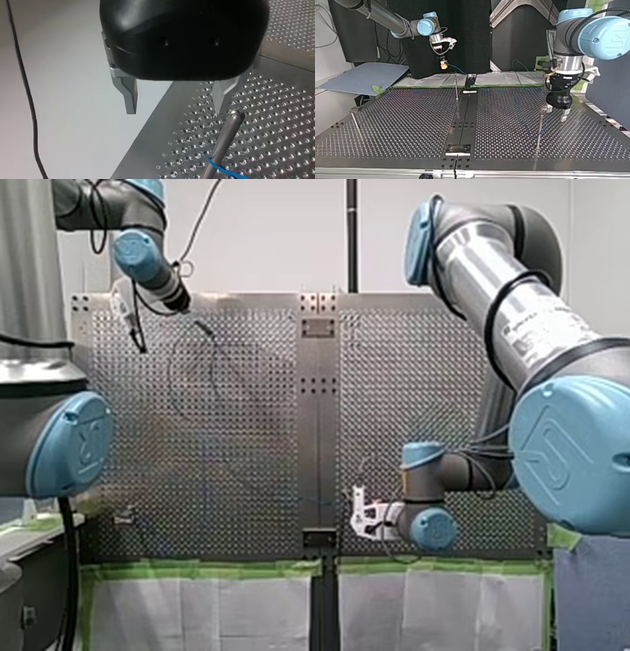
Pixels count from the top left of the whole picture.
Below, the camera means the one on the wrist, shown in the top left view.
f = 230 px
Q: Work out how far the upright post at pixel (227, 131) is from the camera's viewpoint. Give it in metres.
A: about 0.187 m
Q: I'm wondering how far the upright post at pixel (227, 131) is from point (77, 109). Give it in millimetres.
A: about 266 mm
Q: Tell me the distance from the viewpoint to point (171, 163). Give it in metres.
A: about 0.312 m
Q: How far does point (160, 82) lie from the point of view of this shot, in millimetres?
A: about 420 mm
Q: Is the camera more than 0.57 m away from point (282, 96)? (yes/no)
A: no
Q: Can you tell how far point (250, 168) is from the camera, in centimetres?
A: about 31.2 cm
